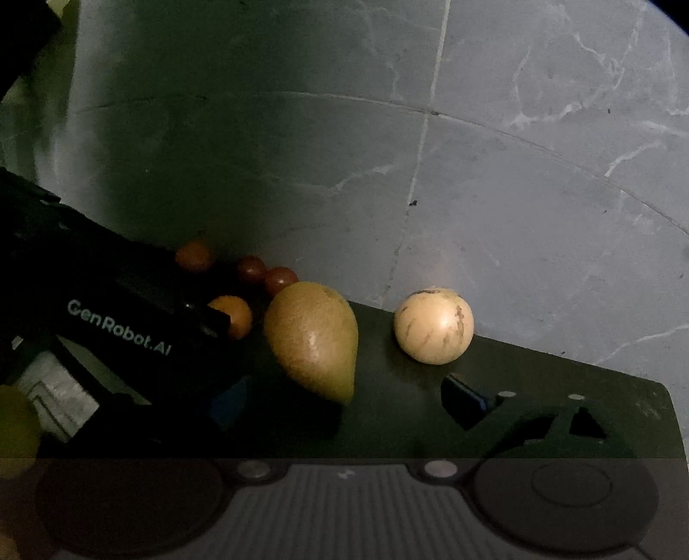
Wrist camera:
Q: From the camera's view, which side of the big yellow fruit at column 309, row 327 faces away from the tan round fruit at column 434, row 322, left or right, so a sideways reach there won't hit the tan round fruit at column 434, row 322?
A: left
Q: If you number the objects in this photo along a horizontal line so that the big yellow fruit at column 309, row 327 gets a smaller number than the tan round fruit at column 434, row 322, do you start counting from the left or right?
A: left
